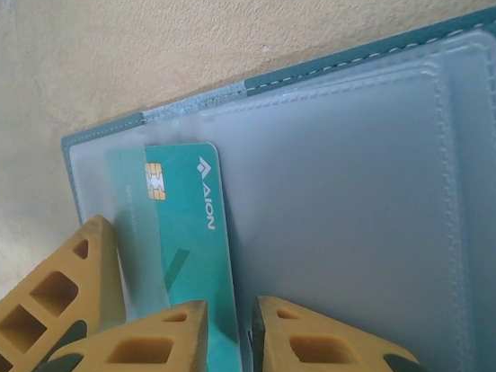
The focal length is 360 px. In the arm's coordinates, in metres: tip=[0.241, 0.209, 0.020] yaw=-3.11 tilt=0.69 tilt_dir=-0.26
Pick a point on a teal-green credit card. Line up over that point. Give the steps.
Teal-green credit card: at (181, 234)
Where the gripper would land: (237, 311)
Offset right in the picture ≈ -0.019 m
Offset up in the picture ≈ 0.017 m
Picture right, in the arm's axes = (cos(yaw), sin(yaw)) = (cos(-3.11), sin(-3.11)) = (-1.000, -0.032)
Picture up, in the arm's axes = (-sin(yaw), cos(yaw)) = (0.032, -1.000)
Move = offset right * picture right + offset up * picture up = -0.019 * (-1.000, -0.032) + 0.017 * (0.032, -1.000) = (0.020, -0.016) m
Goal = tip + move = (0.241, 0.209) + (0.020, -0.016) = (0.261, 0.193) m
Length of the move = sqrt(0.020^2 + (-0.016)^2) = 0.026 m
Lined up before the move (within 0.02 m)? 0.026 >= 0.02, so no
